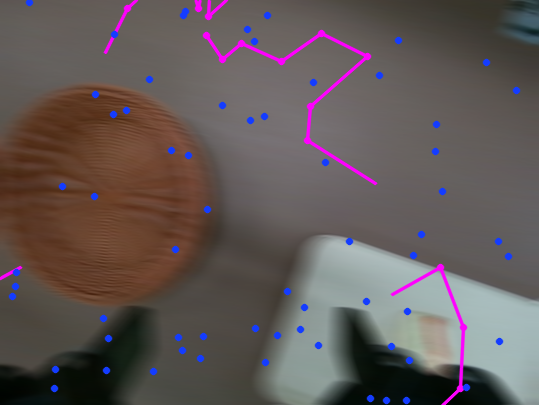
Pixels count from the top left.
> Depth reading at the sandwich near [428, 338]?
45.4 cm
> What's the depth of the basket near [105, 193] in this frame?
46.9 cm
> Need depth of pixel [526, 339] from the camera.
46.7 cm
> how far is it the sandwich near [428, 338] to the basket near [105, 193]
50.1 cm
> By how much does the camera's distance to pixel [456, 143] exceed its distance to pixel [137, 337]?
31.5 cm
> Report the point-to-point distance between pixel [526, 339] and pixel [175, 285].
51.5 cm
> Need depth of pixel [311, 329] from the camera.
48.2 cm
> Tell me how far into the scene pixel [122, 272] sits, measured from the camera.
47.5 cm
